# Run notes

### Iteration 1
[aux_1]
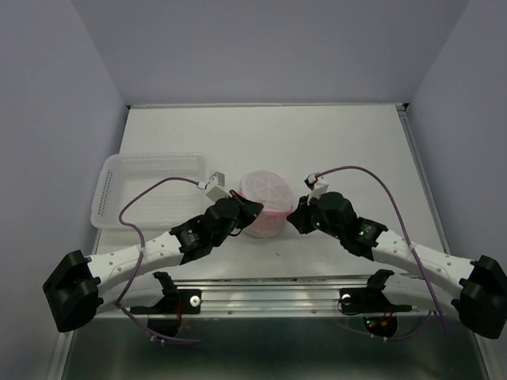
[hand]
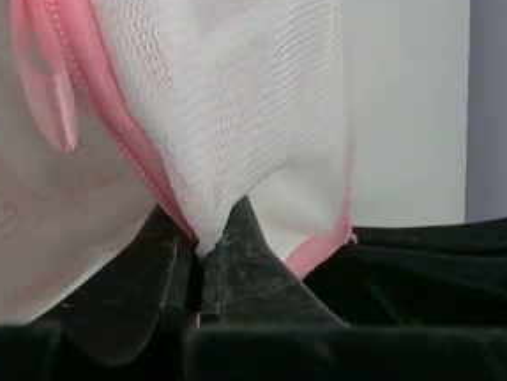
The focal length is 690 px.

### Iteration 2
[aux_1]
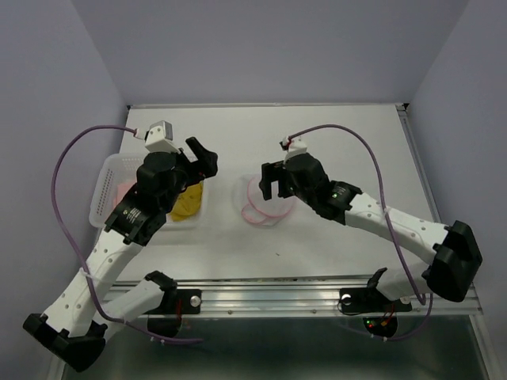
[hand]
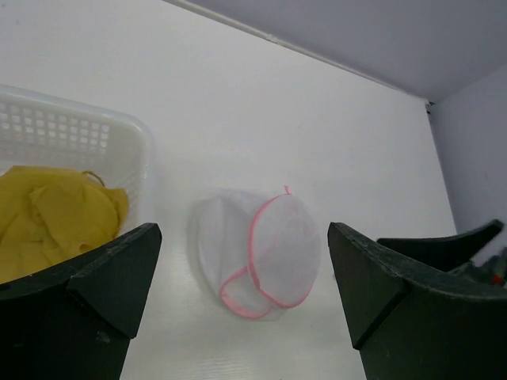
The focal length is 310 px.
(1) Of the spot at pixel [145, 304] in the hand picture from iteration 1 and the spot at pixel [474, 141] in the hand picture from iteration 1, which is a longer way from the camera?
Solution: The spot at pixel [474, 141] in the hand picture from iteration 1 is the more distant one.
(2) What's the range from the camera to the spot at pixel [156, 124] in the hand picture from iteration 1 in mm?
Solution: It's 104 millimeters away.
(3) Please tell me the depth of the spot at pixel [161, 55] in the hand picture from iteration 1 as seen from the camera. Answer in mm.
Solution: It's about 103 millimeters away.
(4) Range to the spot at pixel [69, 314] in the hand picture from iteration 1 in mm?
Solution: About 83 millimeters from the camera.
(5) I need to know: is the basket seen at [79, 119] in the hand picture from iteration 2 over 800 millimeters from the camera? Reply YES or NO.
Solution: NO.
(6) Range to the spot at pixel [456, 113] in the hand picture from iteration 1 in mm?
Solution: I'd say 678 millimeters.
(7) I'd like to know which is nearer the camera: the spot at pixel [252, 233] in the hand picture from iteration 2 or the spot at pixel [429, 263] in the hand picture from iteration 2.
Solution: Should be the spot at pixel [429, 263] in the hand picture from iteration 2.
